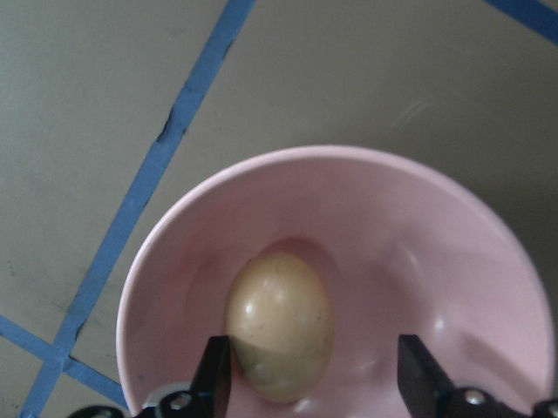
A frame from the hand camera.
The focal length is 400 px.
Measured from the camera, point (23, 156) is 183 mm away.
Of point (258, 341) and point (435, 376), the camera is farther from point (258, 341).
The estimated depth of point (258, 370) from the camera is 149 mm.
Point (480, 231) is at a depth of 118 mm.
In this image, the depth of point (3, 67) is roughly 178 mm.
